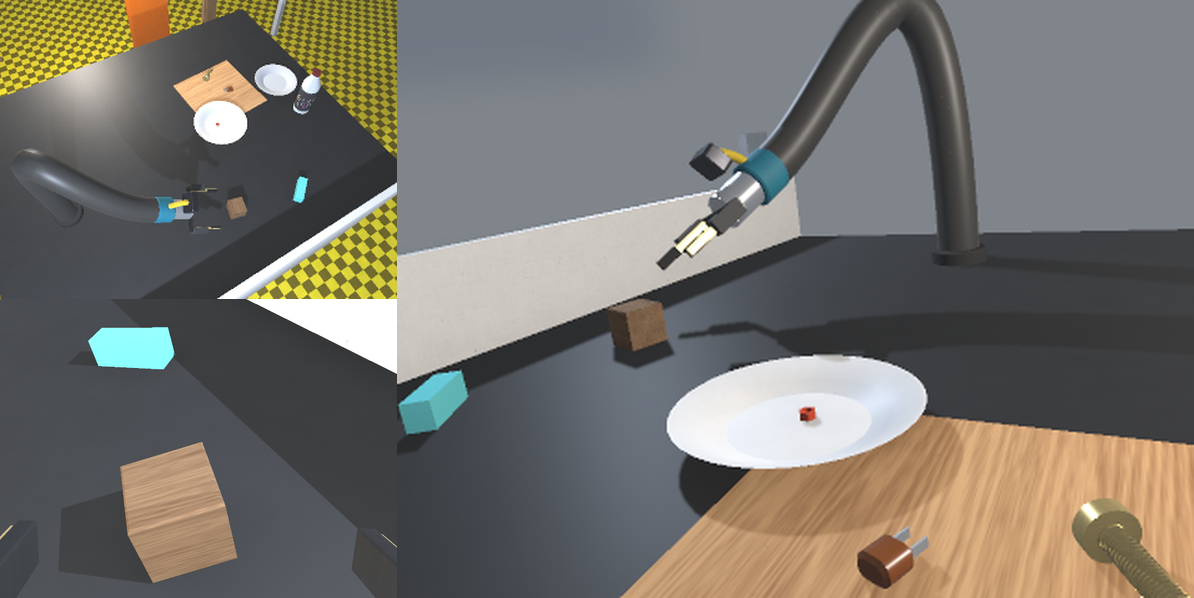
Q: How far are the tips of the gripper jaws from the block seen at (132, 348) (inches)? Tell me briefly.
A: Estimated at 11.7in.
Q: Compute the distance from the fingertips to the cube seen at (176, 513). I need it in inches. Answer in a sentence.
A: I'd put it at 2.6in.
